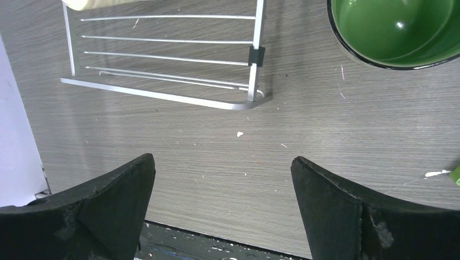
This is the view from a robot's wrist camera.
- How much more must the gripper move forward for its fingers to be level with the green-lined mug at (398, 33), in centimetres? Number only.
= 13.9
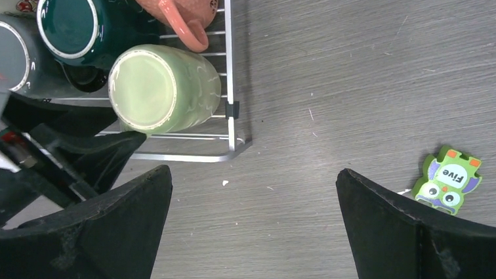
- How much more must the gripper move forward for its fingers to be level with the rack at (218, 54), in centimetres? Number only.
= 20.0
